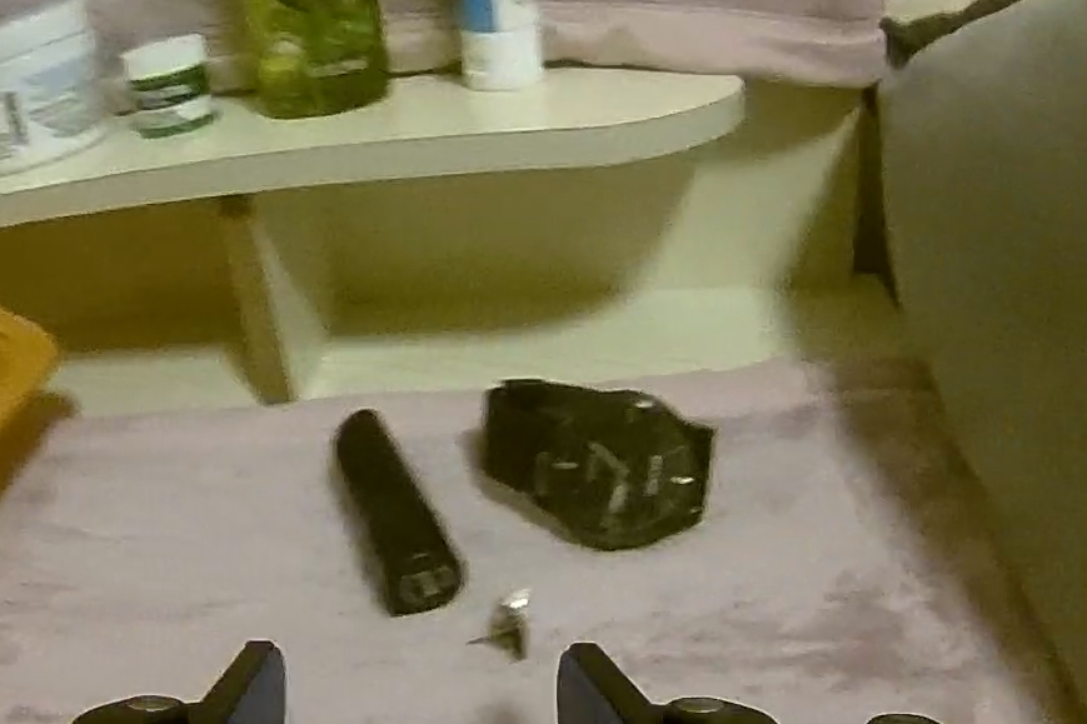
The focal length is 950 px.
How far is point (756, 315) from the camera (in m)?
0.356
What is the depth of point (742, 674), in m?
0.207
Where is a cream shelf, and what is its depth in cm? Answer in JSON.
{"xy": [548, 114], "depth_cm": 27.6}
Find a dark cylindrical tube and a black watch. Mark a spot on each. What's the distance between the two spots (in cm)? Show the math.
Dark cylindrical tube: pixel (398, 514), depth ≈ 25.3 cm
Black watch: pixel (598, 477), depth ≈ 24.6 cm
Gap in the image plane ≈ 5.4 cm
Depth gap = 25.3 - 24.6 = 0.7 cm
Distance = √(gap in the image plane² + depth gap²) = √(5.4² + 0.7²) = 5.4 cm
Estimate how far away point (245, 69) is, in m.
0.343
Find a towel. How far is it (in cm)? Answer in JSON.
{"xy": [173, 527], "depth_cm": 28.4}
